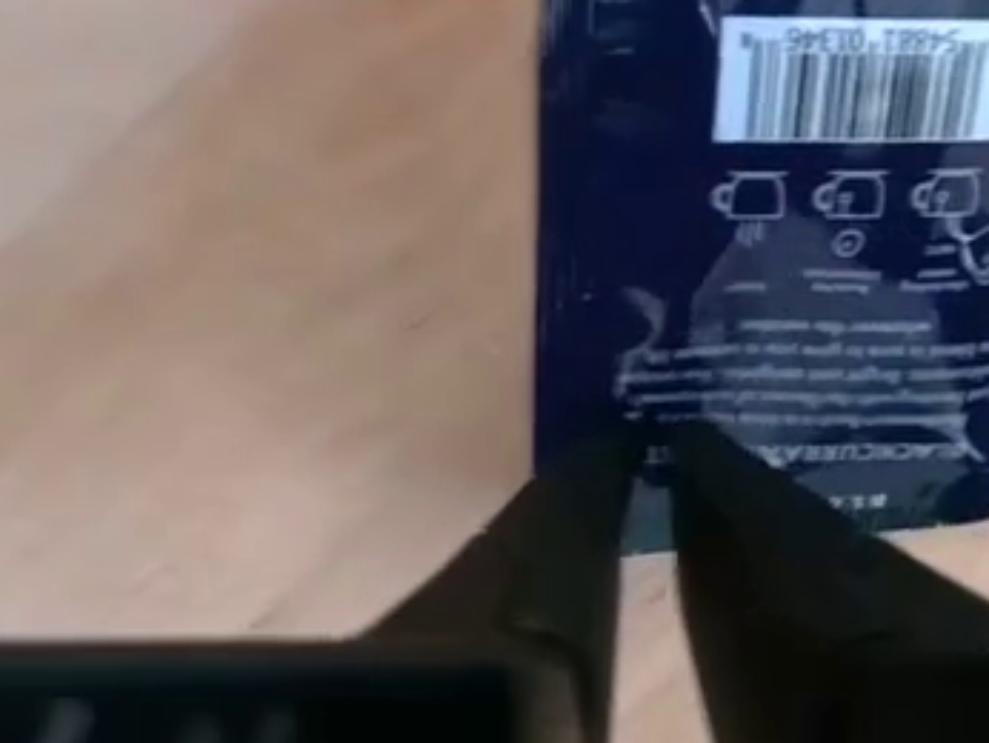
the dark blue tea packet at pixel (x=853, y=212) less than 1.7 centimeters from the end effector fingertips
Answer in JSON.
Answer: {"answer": false}
